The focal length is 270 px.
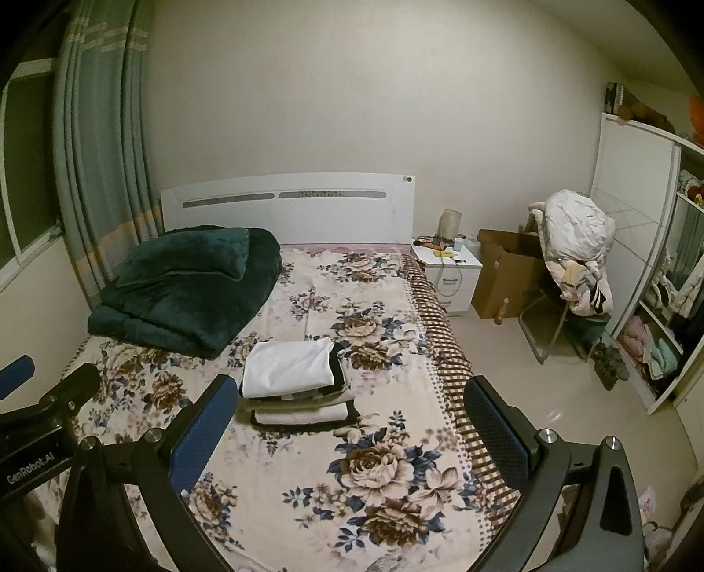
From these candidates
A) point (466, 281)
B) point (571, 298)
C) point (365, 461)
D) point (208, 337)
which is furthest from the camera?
point (466, 281)

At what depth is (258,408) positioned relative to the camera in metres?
0.737

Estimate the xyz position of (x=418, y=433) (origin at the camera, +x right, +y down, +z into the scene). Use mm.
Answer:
(227, 442, 805)

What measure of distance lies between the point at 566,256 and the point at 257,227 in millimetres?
2245

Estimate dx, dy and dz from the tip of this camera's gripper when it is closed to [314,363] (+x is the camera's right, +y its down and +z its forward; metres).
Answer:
(-0.100, 0.138, 0.602)

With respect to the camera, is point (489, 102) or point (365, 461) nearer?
point (365, 461)

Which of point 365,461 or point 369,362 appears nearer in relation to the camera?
point 365,461

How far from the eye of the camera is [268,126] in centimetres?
153.2

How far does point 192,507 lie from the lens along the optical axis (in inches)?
20.78

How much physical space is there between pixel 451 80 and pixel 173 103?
2.036 metres

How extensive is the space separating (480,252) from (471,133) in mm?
1000

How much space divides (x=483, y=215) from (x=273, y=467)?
221.0 cm

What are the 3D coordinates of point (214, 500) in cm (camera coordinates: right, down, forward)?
(-40.0, 59.0, 56.5)

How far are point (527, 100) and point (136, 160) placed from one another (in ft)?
9.997

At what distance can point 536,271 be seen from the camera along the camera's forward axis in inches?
71.67

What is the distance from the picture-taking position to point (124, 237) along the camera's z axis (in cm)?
146.1

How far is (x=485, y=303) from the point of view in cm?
208.4

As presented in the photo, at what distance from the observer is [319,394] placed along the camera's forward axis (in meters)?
0.755

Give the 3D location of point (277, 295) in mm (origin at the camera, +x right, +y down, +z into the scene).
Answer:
(-387, -24, 1420)

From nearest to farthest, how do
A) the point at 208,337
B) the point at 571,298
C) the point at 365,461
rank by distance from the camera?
1. the point at 365,461
2. the point at 208,337
3. the point at 571,298

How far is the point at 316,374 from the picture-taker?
2.306 feet

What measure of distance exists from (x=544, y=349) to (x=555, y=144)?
173.0 cm

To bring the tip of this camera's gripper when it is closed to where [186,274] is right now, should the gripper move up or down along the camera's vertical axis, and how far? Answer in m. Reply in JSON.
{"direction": "up", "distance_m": 0.168}

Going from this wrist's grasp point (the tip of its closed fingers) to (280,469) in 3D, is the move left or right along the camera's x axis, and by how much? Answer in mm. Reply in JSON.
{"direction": "left", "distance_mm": 209}

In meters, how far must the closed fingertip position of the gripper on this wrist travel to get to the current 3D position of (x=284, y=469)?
0.756

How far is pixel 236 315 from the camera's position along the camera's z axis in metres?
1.147
